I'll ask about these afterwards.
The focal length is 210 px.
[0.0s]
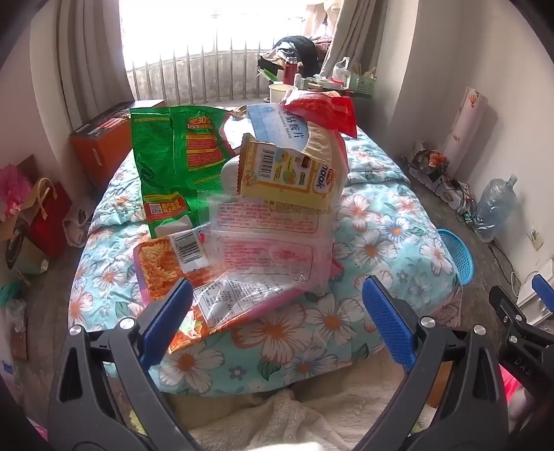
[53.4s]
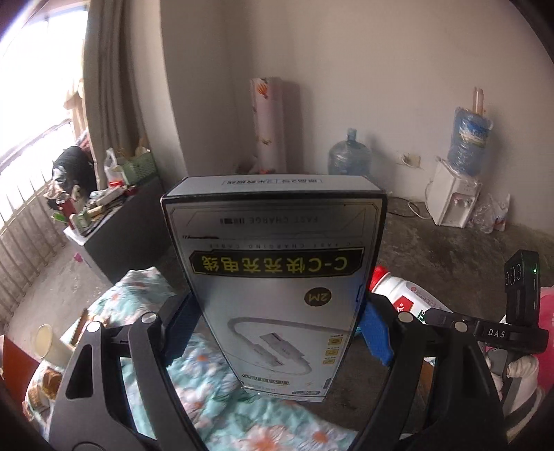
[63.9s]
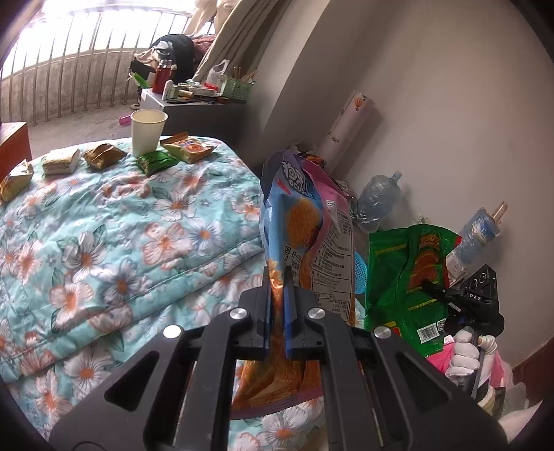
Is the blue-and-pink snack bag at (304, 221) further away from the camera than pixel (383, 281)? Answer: no
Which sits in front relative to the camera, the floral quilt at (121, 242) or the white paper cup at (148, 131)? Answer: floral quilt
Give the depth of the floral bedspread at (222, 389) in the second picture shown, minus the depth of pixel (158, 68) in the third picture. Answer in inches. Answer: -22.7
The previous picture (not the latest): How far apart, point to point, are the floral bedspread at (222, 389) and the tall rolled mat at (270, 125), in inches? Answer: 49.7
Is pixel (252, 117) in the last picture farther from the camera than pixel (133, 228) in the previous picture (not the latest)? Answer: yes
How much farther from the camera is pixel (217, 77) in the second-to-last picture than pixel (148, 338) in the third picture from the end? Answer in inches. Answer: 41.3
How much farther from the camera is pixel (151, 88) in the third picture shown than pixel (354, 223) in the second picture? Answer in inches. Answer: 32.1
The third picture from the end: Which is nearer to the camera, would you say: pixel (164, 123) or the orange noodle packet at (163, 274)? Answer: orange noodle packet at (163, 274)
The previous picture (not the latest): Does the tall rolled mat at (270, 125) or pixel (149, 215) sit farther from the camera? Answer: tall rolled mat at (270, 125)
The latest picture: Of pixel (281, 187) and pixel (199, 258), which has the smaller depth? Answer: pixel (281, 187)
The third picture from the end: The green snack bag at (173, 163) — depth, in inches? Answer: 11.4
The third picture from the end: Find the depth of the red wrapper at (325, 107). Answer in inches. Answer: 9.8
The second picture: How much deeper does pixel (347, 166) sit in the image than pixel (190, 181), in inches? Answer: 42.5
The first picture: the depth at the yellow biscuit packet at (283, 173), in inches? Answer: 7.7
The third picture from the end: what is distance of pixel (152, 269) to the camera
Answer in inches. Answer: 8.0
